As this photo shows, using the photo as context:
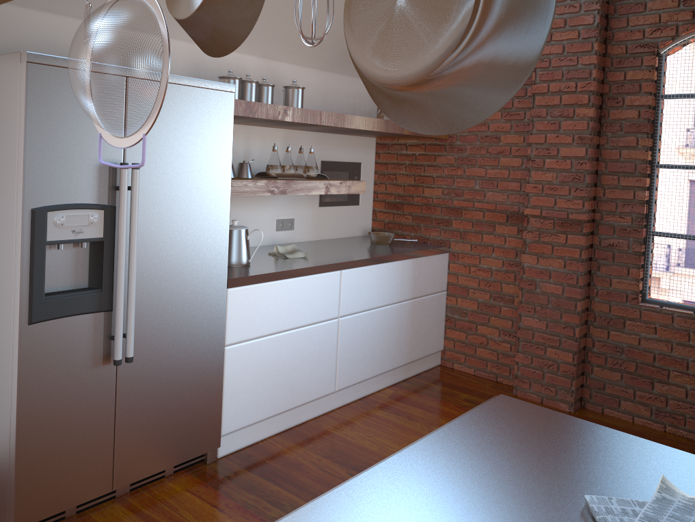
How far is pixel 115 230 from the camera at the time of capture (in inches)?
93.3

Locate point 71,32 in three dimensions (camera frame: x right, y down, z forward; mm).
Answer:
(-1332, -1094, 2785)

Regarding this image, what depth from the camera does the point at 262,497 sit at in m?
2.71

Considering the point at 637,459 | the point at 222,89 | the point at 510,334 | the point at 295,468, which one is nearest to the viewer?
the point at 637,459

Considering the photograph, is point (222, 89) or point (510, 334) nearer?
point (222, 89)

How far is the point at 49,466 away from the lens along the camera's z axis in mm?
2339

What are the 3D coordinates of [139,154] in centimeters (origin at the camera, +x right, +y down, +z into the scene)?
(-84, -43, 239)

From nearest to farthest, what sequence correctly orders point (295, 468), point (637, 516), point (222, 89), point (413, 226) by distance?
point (637, 516)
point (222, 89)
point (295, 468)
point (413, 226)

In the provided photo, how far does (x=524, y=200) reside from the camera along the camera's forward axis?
12.9 ft

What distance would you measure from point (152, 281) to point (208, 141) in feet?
2.13

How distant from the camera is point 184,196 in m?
2.58

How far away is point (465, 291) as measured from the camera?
4.29 meters

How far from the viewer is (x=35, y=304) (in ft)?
7.15

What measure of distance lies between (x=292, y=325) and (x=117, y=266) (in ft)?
3.63

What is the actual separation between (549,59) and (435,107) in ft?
11.1

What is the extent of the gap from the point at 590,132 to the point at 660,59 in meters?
0.57

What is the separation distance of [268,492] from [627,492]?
1940mm

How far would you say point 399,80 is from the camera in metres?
0.59

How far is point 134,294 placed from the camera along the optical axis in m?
2.41

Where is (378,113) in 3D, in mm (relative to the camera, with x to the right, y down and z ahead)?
(212, -1006, 4043)

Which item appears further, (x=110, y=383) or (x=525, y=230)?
(x=525, y=230)

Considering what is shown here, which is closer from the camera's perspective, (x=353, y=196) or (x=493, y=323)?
(x=493, y=323)

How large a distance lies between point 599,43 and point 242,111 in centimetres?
214
